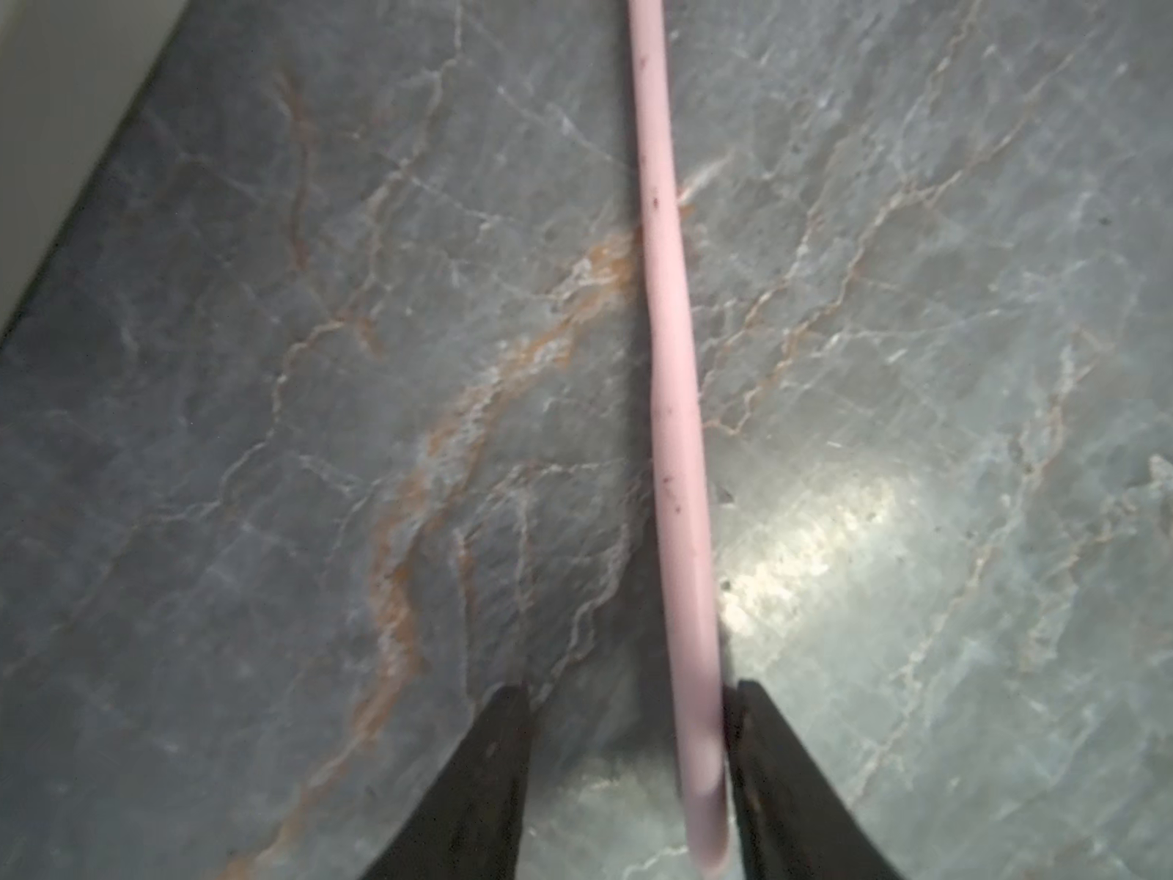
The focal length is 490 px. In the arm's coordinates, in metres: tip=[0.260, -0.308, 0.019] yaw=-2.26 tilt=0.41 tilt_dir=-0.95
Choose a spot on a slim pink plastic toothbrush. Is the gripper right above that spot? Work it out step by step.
Slim pink plastic toothbrush: at (671, 383)
Going straight down, the gripper lands at: (617, 699)
Gap right in the picture: about 0.009 m
Gap up in the picture: about 0.059 m
Picture right, in the arm's axes = (cos(yaw), sin(yaw)) = (cos(-2.26), sin(-2.26)) = (-0.636, -0.772)
Picture up, in the arm's axes = (-sin(yaw), cos(yaw)) = (0.772, -0.636)
Move = gap right * picture right + gap up * picture up = 0.009 * (-0.636, -0.772) + 0.059 * (0.772, -0.636) = (0.040, -0.044) m
Goal = tip + move = (0.260, -0.308) + (0.040, -0.044) = (0.300, -0.352) m
Length of the move = sqrt(0.040^2 + (-0.044)^2) = 0.059 m
Lined up (within 0.02 m)? 0.059 >= 0.02, so no
